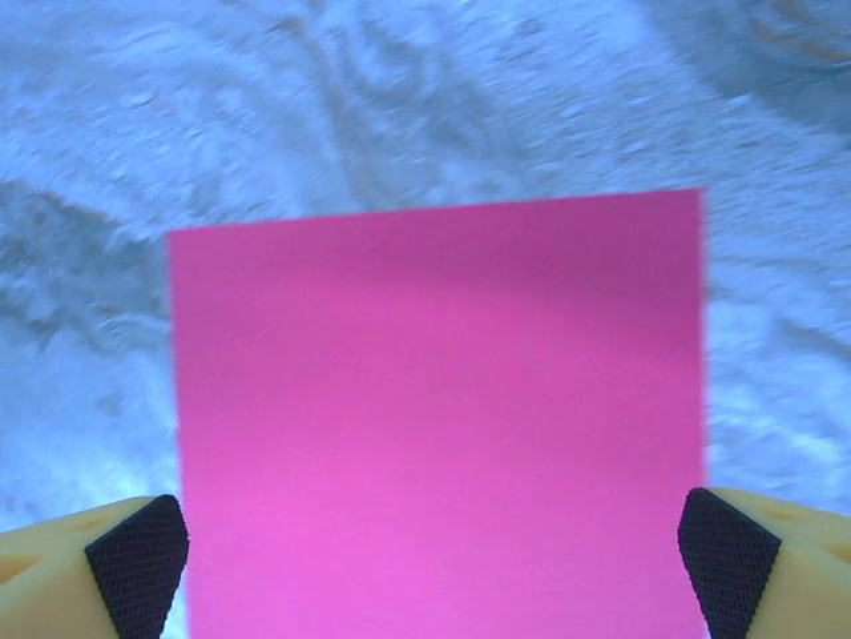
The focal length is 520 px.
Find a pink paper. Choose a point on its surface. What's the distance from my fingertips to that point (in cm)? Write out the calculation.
Where the fingertips would meet: pixel (433, 516), depth ≈ 9.3 cm
Pink paper: pixel (439, 405), depth ≈ 17.5 cm
Forward = object depth - fingertip depth = 17.5 - 9.3 = 8.2 cm
Right of the fingertips ≈ 0.3 cm
Down from the fingertips ≈ -0.7 cm
Distance = √(forward² + right² + down²) = √(8.2² + 0.3² + (-0.7)²) = 8.2 cm
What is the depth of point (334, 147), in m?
0.182
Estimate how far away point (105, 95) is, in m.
0.208
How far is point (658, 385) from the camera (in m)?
0.156
